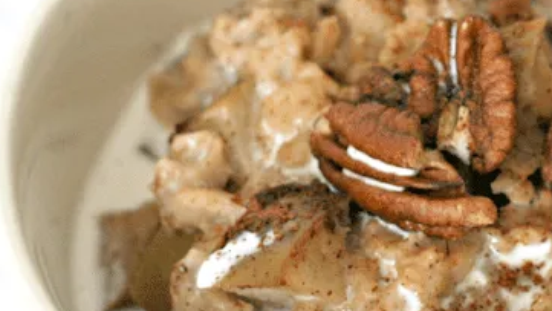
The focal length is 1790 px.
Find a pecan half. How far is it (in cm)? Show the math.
Position in the image: (415, 206)
Endpoints: (321, 172), (494, 222)
Apparent size = √((494 − 321)² + (222 − 172)²) = 180 px
Real size ≈ 3.2 cm
Distance = focal length × real size / apparent size = 1790 × 3.2 / 180 = 31.8 cm
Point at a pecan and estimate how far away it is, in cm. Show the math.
Position in the image: (395, 170)
Endpoints: (320, 121), (483, 225)
Apparent size = √((483 − 320)² + (225 − 121)²) = 193 px
Real size ≈ 3.5 cm
Distance = focal length × real size / apparent size = 1790 × 3.5 / 193 = 32.5 cm
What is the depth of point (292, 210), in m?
0.320
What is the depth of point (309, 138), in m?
0.336
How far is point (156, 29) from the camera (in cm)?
39.1
